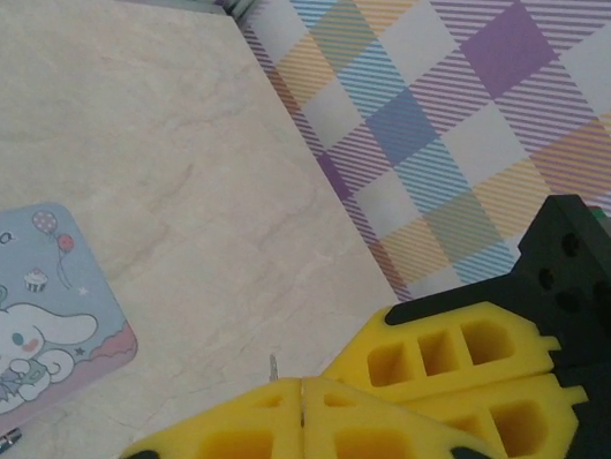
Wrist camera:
Query: Point 466,250 — depth? Use cm. No need to be exact. Use a full sentence.
Result: Point 466,250 lies at roughly 69 cm from the camera.
Query: Point 133,249 — depth? Use cm. No need to be exact. Use a full sentence.
Result: Point 133,249 lies at roughly 43 cm from the camera.
Query: Point 530,363 — depth? Use cm. No need to be exact. Use a full sentence.
Result: Point 530,363 lies at roughly 10 cm from the camera.
Query: Point 321,58 — depth? Use cm. No need to be exact. Use a full sentence.
Result: Point 321,58 lies at roughly 74 cm from the camera.
Query: Point 117,37 — depth? Use cm. No need to be exact. Use a full sentence.
Result: Point 117,37 lies at roughly 54 cm from the camera.
Query: Point 608,354 — depth? Use cm. No need to be exact. Use a full sentence.
Result: Point 608,354 lies at roughly 10 cm from the camera.
Query: Distance of point 487,143 from the lens? Use cm. No need to be exact. Use a full sentence.
Result: As far as I can tell, point 487,143 is 63 cm from the camera.
Query: Point 466,250 from point 487,143, distance? Use cm. No need to be exact. Use a full sentence.
Result: Taking depth into account, point 466,250 and point 487,143 are 16 cm apart.
